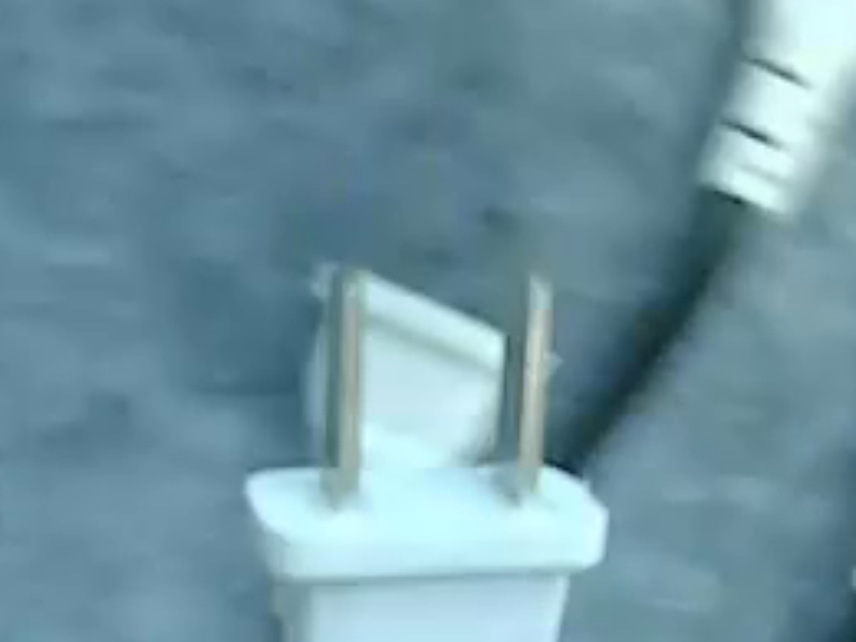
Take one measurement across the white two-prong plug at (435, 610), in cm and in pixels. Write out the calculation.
True size: about 2.2 cm
Endpoints: (288, 641), (568, 583)
Apparent size = sqrt((568 - 288)^2 + (641 - 583)^2) = 286 px
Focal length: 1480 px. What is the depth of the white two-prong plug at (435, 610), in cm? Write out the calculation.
Depth = focal length * true size / apparent size = 1480 * 2.2 / 286 = 11.4 cm
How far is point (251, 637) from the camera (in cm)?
16.7
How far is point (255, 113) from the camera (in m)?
0.164
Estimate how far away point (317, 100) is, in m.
0.165
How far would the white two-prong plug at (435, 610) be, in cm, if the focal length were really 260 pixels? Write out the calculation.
Depth = focal length * true size / apparent size = 260 * 2.2 / 286 = 2.0 cm
